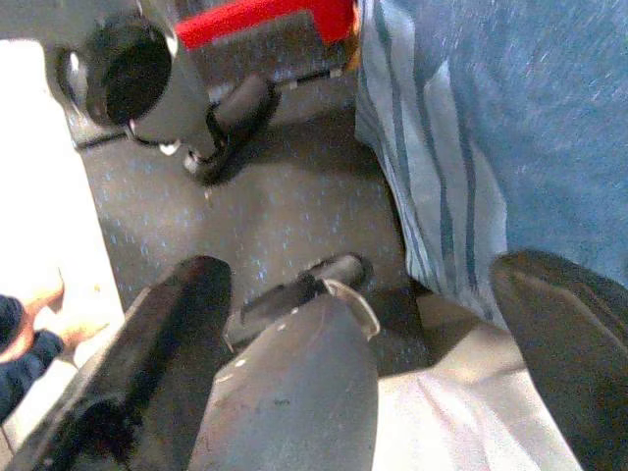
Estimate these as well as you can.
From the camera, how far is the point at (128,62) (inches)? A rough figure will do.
9 inches
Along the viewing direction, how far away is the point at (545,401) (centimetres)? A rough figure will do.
8 centimetres
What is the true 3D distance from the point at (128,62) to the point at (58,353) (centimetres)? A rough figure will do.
81 centimetres
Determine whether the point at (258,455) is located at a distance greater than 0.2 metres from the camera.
Nope
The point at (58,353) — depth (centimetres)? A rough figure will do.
83 centimetres
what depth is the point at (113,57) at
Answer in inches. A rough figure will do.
9 inches
